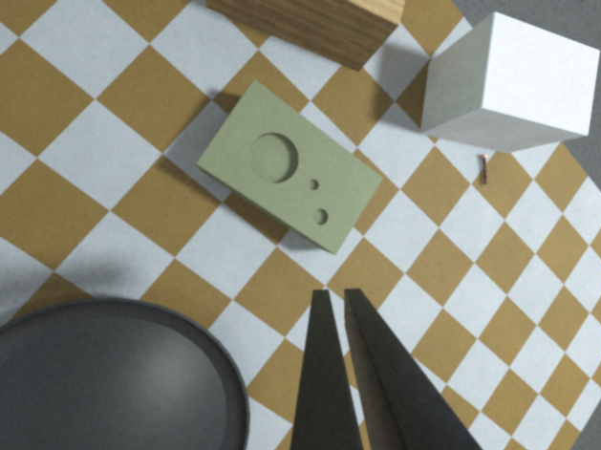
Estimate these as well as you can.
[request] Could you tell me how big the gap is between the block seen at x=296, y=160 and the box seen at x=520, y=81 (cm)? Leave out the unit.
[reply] 7
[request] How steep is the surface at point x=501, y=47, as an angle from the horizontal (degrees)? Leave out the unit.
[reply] 0
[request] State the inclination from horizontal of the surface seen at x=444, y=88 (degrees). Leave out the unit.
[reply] 90
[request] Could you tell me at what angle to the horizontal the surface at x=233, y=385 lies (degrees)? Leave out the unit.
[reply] 33
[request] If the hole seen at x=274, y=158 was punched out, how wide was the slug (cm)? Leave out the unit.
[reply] 4
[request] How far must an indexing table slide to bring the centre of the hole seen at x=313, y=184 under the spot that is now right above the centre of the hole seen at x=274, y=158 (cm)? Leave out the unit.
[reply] 3
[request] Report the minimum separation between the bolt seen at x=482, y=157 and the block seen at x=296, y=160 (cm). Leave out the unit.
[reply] 13
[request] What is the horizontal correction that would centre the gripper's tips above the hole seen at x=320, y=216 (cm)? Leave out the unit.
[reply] 4
